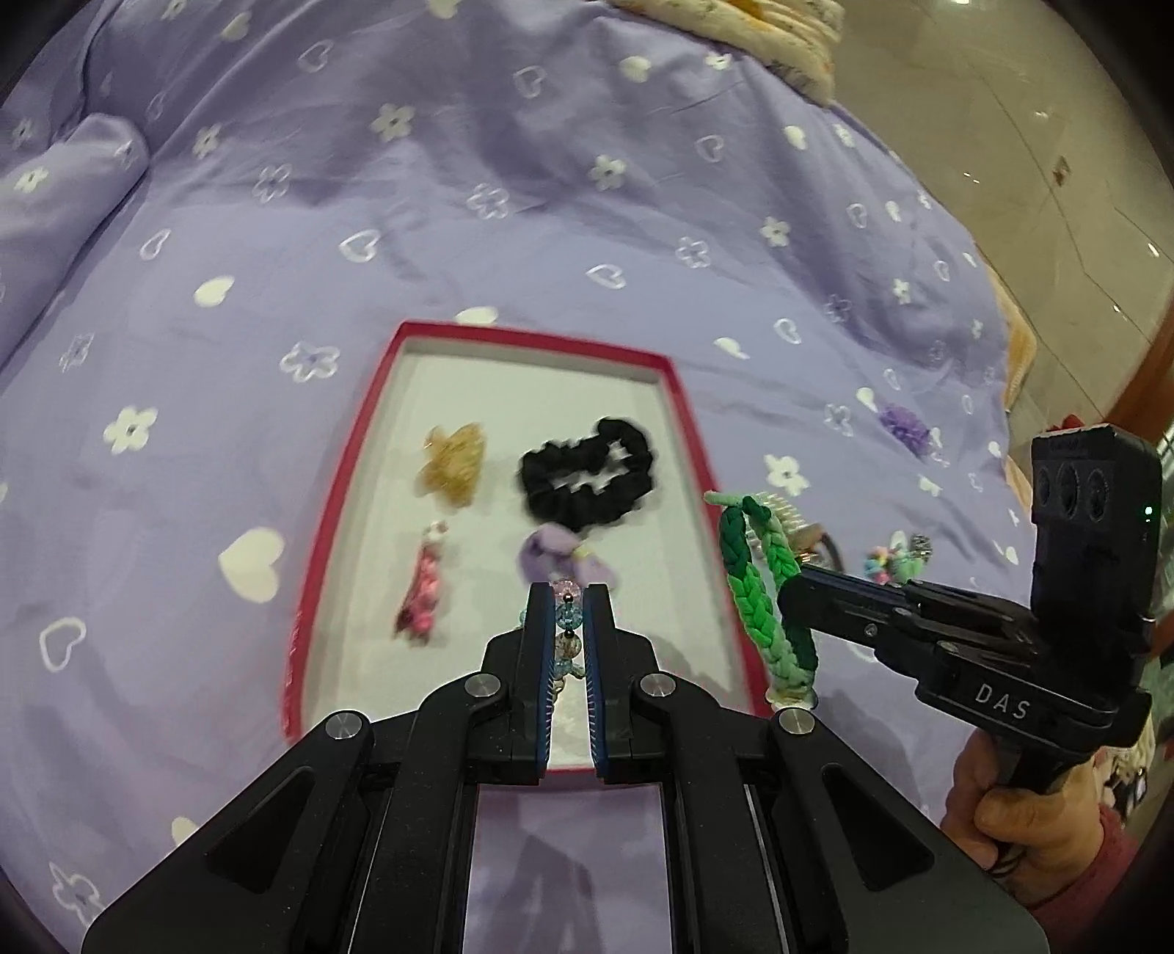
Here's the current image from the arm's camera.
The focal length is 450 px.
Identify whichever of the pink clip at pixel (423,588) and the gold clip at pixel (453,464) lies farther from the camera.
The gold clip
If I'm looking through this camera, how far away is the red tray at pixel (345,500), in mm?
221 millimetres
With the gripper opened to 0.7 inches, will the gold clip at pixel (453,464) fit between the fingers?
No
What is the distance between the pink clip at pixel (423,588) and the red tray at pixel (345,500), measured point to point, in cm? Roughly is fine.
7 centimetres
